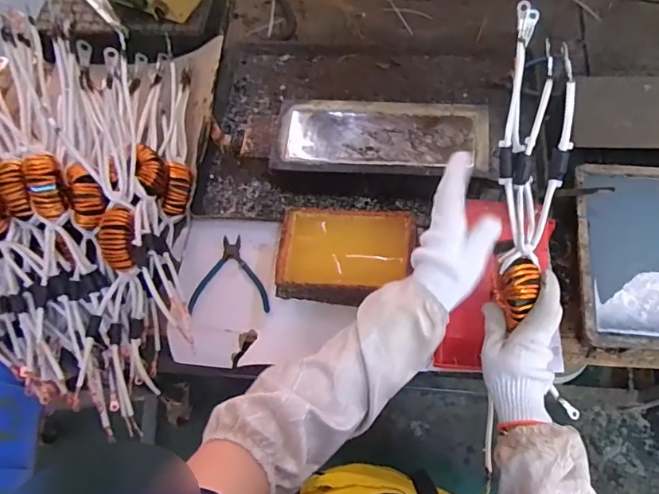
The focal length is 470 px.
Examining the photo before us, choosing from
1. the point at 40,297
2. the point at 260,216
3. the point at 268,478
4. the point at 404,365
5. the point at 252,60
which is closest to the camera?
the point at 268,478

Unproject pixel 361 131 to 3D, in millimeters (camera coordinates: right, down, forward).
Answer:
(57, -185, 782)

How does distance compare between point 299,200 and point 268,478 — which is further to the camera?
point 299,200

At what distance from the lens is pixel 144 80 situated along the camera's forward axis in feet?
3.114

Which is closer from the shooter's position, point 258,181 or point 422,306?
point 422,306

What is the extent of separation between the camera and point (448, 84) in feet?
2.930

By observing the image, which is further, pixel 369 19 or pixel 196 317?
pixel 369 19

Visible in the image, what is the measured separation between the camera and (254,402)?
0.398 meters

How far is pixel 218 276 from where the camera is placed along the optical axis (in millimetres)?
797

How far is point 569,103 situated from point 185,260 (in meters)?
0.628

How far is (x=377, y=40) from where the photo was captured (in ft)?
3.277

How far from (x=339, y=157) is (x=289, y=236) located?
15.0cm

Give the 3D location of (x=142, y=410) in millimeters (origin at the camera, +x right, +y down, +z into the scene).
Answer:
(-484, 438, 1303)

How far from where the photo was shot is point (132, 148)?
2.529 ft

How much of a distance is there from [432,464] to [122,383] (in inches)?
36.70

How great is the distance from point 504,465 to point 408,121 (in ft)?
1.783

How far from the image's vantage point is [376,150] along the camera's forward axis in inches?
29.94

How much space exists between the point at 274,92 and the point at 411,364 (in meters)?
0.679

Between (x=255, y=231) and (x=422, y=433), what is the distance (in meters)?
0.880

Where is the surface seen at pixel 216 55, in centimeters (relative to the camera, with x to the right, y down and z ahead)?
(-19.5, -34.3, 91.9)

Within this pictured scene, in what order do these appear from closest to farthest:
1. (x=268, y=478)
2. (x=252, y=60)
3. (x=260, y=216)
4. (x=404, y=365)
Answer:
1. (x=268, y=478)
2. (x=404, y=365)
3. (x=260, y=216)
4. (x=252, y=60)

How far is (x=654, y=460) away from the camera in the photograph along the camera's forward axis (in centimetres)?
119.1

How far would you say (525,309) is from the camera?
48.0 cm
